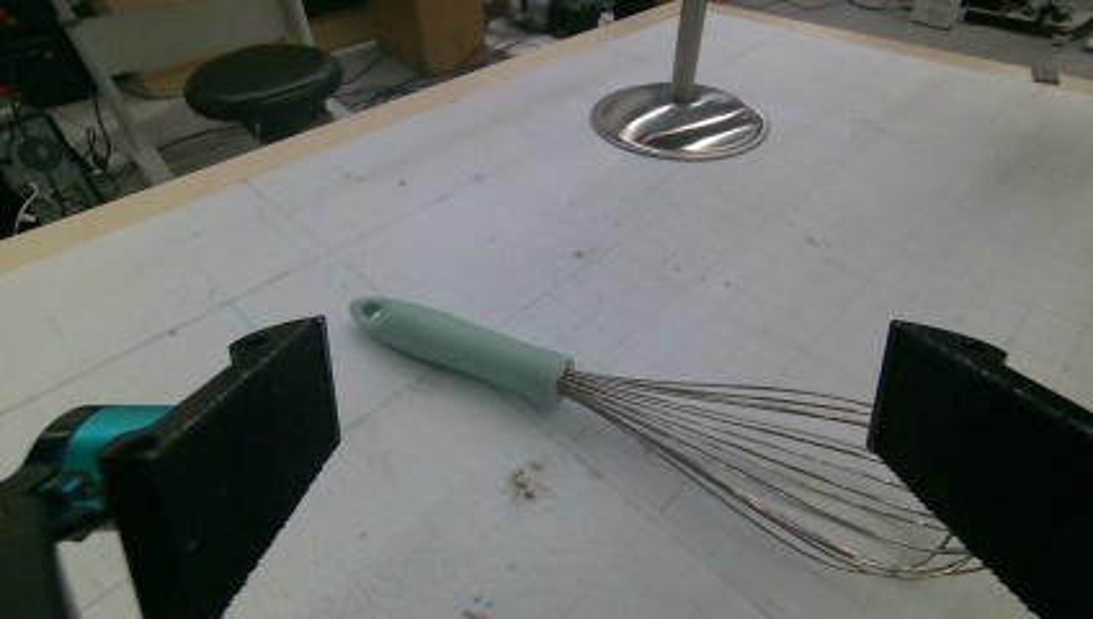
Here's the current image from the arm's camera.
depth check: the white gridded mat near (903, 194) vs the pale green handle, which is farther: the white gridded mat
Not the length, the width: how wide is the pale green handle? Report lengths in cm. 2.5 centimetres
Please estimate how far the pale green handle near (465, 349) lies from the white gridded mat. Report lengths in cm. 33.1 centimetres
